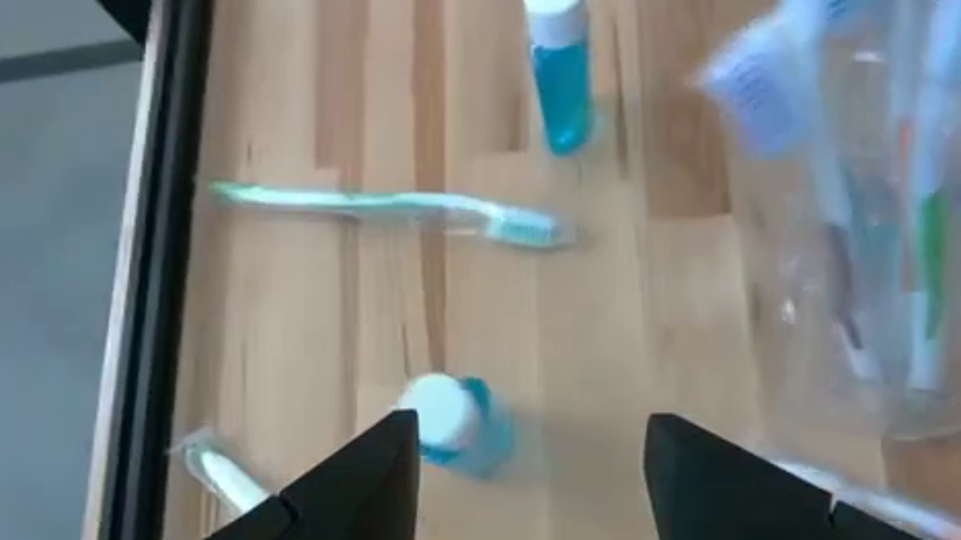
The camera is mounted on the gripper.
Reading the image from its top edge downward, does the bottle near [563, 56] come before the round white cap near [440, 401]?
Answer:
Yes
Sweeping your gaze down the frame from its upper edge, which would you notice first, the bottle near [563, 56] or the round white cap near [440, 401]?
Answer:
The bottle
